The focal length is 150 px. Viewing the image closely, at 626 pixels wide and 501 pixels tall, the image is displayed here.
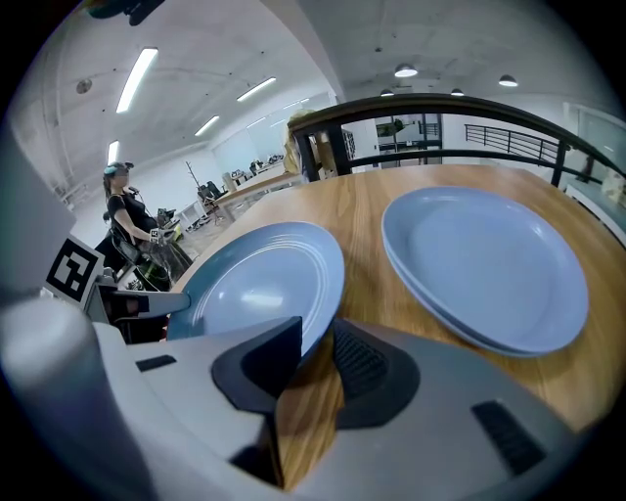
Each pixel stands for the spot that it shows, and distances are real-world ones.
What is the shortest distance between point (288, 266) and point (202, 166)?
6.35 m

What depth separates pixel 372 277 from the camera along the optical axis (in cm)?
15.4

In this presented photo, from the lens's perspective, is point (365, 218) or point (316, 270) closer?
point (316, 270)

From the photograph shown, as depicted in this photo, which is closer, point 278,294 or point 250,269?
point 278,294

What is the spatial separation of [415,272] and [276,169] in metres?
1.61

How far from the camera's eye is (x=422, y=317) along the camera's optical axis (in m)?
0.10

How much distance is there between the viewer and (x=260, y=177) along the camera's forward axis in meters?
1.32

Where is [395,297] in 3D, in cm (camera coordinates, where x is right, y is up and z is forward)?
(7.4, -5.1, 12.8)

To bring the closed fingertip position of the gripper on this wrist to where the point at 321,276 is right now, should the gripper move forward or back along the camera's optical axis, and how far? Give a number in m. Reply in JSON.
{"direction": "forward", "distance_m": 0.044}

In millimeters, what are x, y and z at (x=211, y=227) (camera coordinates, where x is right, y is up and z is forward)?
(-2854, 481, 3376)

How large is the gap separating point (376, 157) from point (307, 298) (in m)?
0.64

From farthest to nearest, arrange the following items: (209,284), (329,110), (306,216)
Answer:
(329,110)
(306,216)
(209,284)

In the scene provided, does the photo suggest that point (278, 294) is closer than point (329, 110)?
Yes

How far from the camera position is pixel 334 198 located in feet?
1.18

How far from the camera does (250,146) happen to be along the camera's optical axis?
163.27 inches

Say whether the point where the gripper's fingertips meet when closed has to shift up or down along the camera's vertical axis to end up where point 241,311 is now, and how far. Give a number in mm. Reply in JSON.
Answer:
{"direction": "down", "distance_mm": 28}

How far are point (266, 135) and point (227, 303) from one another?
214.38 inches

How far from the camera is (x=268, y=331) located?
0.07 m

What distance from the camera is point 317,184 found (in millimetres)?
508

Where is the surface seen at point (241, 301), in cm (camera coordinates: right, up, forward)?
(-10.1, -7.2, 16.9)

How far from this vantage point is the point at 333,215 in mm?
287

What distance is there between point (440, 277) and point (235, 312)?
0.23 metres

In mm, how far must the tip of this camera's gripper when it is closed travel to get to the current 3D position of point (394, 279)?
96

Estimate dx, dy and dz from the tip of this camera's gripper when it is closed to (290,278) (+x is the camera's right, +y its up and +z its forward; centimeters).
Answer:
(-2.8, 1.4, 6.3)

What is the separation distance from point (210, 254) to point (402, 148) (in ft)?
24.06

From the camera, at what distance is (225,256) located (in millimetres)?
217

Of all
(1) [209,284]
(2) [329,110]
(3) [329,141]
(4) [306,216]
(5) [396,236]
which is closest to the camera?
(5) [396,236]
